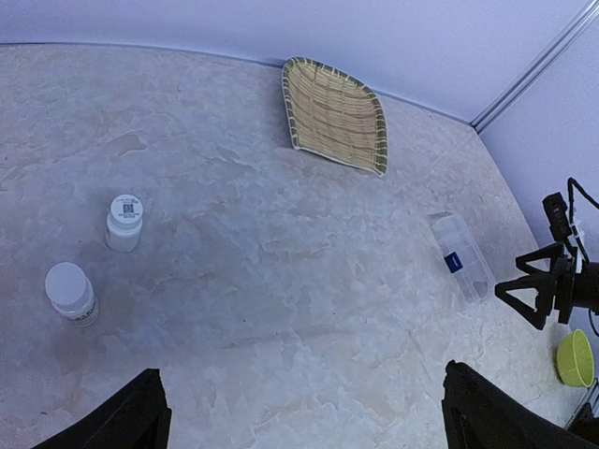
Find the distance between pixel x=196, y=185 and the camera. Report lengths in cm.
It's roughly 31.9 centimetres from the lens.

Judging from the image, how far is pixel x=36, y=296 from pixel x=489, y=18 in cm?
About 80.5 centimetres.

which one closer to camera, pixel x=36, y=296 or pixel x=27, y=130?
I'd say pixel x=36, y=296.

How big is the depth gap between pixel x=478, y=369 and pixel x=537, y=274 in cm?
Roughly 4.7 centimetres.

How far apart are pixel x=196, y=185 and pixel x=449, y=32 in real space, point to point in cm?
About 55.6 centimetres, straight-line.

